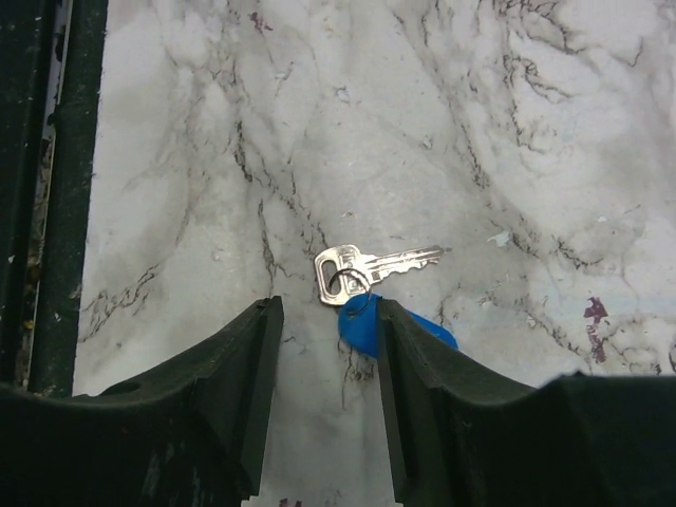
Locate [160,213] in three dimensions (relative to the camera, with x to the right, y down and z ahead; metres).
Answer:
(-0.078, -0.018, 0.177)

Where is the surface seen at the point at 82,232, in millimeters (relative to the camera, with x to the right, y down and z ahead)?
(-119, -11, 189)

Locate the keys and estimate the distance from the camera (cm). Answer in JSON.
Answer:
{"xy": [374, 270], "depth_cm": 16.9}

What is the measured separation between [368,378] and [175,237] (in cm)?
9.9

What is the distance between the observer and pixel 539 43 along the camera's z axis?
0.194 metres

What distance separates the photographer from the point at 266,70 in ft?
0.635

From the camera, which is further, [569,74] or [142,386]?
[569,74]

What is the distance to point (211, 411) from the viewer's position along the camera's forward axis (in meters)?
0.081

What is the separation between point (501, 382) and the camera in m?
0.074

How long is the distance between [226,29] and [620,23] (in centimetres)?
18.9

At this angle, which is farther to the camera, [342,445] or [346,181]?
[346,181]

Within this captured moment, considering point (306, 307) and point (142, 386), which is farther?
point (306, 307)

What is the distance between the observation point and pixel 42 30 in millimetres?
205

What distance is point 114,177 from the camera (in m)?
0.182

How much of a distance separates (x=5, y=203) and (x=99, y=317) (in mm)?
72

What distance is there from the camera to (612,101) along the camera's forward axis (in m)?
0.186

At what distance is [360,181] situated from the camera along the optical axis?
0.179 metres

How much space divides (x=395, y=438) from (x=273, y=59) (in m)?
0.172
